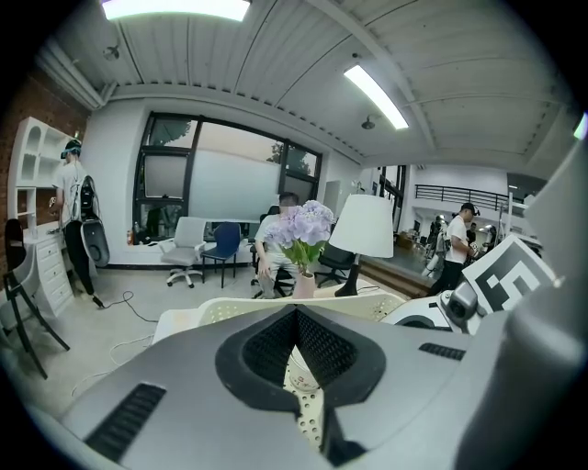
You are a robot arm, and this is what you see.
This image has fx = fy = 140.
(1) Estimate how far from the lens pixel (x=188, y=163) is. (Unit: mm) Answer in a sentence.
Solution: The range from the camera to pixel (x=188, y=163) is 1800 millimetres.
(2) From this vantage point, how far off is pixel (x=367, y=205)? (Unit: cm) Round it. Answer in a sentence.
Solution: The z-distance from the camera to pixel (x=367, y=205) is 36 centimetres.
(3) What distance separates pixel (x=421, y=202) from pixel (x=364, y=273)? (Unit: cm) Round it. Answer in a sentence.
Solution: A straight line from pixel (x=421, y=202) to pixel (x=364, y=273) would be 417 centimetres long.
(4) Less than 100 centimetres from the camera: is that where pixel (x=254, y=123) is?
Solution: No.
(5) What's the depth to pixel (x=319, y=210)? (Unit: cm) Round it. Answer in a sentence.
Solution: The z-distance from the camera to pixel (x=319, y=210) is 29 centimetres.
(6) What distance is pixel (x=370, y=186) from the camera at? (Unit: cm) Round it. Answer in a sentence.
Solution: In camera coordinates, pixel (x=370, y=186) has a depth of 372 centimetres.
